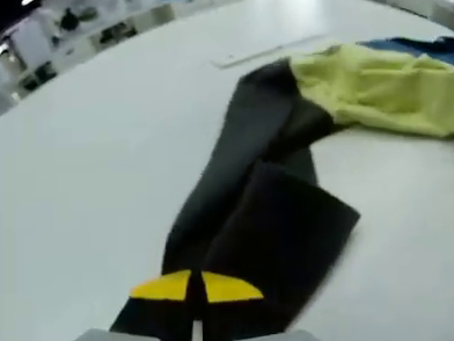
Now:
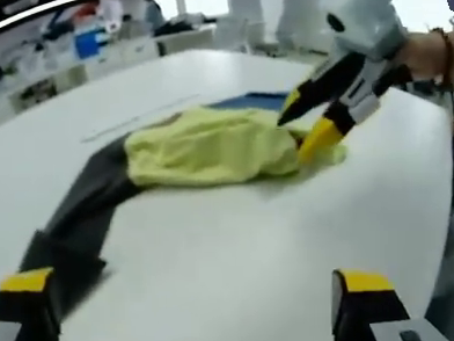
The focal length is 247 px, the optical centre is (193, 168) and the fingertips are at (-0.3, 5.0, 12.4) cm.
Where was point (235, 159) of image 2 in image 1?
[436, 109]
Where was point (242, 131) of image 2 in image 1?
[443, 77]
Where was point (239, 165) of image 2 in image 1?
[439, 117]
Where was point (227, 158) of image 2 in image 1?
[427, 106]
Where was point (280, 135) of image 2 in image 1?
out of view
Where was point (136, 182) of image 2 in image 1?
[333, 117]
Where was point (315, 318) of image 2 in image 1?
out of view
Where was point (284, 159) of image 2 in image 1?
out of view
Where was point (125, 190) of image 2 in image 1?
[316, 127]
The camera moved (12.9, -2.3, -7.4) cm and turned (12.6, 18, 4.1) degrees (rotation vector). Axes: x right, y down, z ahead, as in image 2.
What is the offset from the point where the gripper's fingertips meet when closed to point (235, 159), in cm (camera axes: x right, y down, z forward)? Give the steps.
Same point in image 1: (436, 109)
Lens distortion: too large to triangulate
Depth by eye ≈ 29.6 cm
Right of the camera = (x − centre x) × depth ÷ focal length = (235 − 193) × 29.6 ÷ 247 = 5.0 cm
Down from the camera = (y − centre y) × depth ÷ focal length = (159 − 168) × 29.6 ÷ 247 = -1.1 cm
From the fingertips = (right, down, depth) − fingertips = (5.0, -1.1, 29.6) − (-0.3, 5.0, 12.4) = (5.3, -6.1, 17.2) cm
Is that point where the fingertips would close? no
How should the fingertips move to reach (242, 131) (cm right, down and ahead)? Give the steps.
Same point in image 1: (443, 77)
Lens distortion: too large to triangulate
Depth by eye ≈ 29.1 cm
Right of the camera ≈ 5.9 cm
Down from the camera ≈ -4.5 cm
From the fingertips = (right, down, depth) − fingertips = (5.9, -4.5, 29.1) − (-0.3, 5.0, 12.4) = (6.2, -9.5, 16.7) cm
Is that point where the fingertips would close? no
